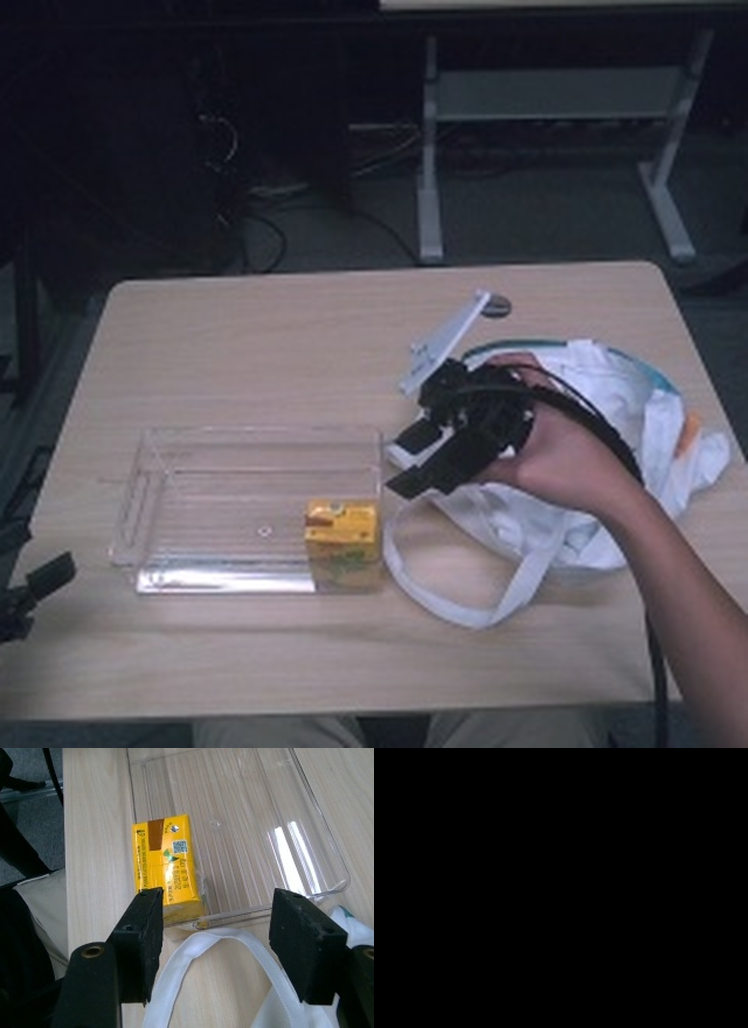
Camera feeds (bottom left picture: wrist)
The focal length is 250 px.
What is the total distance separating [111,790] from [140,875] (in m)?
0.226

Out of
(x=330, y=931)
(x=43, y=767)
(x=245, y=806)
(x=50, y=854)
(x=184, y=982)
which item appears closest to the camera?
(x=330, y=931)

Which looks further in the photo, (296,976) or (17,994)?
(17,994)

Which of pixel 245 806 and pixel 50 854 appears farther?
pixel 50 854

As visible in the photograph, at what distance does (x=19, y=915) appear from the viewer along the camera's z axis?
0.377m

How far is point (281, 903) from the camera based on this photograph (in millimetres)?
92

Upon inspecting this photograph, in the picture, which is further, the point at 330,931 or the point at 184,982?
the point at 184,982

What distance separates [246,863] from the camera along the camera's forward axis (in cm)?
27.9

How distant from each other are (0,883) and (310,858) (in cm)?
122.8

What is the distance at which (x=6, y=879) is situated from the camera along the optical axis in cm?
108.9

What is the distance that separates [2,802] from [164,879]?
1.414 meters

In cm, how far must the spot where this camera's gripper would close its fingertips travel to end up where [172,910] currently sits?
5.6

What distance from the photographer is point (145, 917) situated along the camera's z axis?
7.8cm

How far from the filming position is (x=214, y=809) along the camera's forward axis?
30.9 cm

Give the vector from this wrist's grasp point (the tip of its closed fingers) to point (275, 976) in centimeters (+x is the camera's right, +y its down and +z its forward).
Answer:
(5.2, 5.7, 6.9)

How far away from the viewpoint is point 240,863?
0.280m

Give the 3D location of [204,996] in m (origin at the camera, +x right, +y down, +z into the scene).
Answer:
(0.016, 0.102, 0.239)

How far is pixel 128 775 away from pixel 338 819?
269mm

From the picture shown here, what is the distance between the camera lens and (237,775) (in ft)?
1.060

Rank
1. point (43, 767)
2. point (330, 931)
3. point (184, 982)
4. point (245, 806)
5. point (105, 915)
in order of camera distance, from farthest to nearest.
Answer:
point (43, 767) > point (245, 806) > point (105, 915) > point (184, 982) > point (330, 931)

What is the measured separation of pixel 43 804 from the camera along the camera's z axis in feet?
3.923

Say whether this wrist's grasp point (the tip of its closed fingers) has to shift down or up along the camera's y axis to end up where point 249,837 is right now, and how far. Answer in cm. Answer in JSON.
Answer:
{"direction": "up", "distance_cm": 6.5}

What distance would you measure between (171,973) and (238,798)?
0.218m

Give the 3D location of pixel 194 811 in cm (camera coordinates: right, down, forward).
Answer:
(1.0, -9.4, 31.1)

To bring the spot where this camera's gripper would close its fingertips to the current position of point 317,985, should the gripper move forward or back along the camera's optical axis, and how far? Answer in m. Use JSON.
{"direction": "back", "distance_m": 0.041}

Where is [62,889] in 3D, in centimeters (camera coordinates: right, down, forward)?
(-19.2, 0.3, 39.6)

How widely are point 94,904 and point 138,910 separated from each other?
0.722ft
